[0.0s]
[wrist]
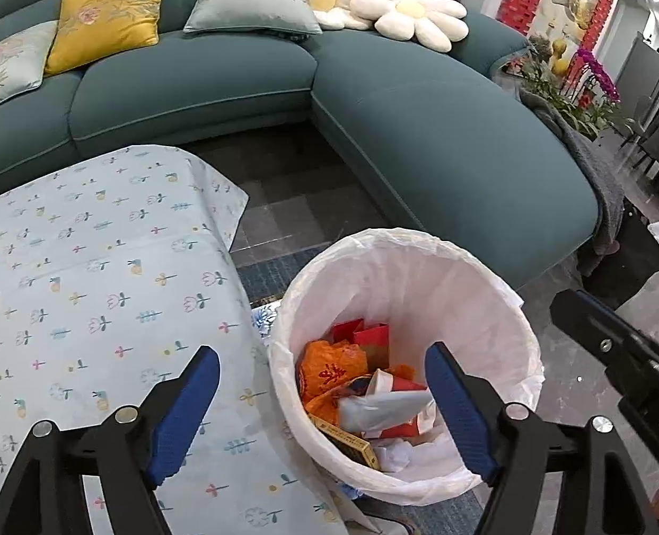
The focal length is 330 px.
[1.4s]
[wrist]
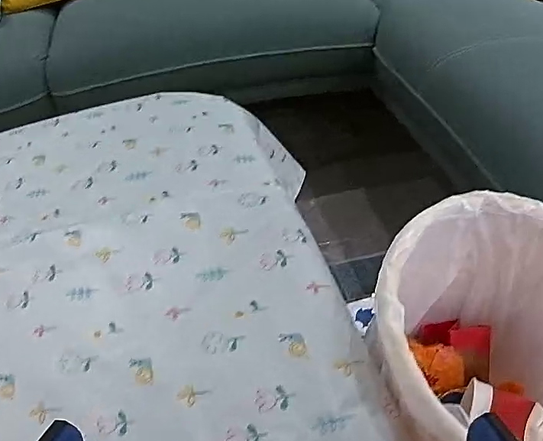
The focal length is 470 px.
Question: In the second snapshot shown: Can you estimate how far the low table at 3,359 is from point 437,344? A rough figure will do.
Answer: roughly 38 cm

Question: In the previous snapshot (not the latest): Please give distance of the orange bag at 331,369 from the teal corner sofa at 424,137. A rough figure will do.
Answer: roughly 47 cm

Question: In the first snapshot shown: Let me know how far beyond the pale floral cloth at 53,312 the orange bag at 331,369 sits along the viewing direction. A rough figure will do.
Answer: roughly 14 cm

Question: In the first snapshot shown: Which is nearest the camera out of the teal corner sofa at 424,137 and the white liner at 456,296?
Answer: the white liner

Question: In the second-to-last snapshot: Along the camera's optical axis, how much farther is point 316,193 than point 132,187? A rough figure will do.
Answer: roughly 69 cm

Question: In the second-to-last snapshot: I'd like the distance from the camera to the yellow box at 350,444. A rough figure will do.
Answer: roughly 29 cm

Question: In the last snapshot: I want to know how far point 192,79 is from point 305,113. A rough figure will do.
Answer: roughly 47 cm

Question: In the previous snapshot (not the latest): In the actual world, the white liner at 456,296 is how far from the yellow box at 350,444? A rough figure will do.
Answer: roughly 20 cm

